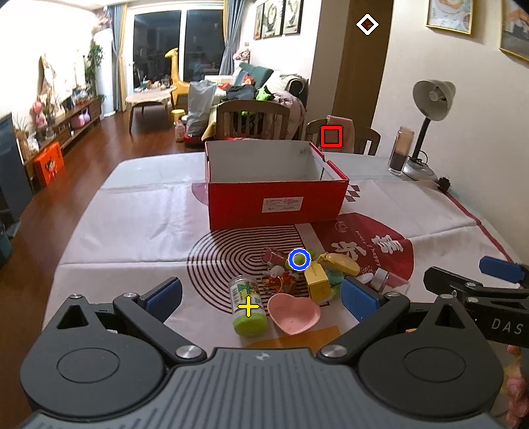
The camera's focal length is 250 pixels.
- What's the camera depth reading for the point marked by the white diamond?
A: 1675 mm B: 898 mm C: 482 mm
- A
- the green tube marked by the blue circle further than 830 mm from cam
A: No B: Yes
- A
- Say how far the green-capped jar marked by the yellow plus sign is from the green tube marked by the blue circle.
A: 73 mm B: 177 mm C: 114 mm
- C
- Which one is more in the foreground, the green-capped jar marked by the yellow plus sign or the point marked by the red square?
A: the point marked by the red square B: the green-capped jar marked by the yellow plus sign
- B
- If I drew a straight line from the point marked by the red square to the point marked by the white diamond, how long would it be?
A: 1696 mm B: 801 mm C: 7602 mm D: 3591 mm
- A
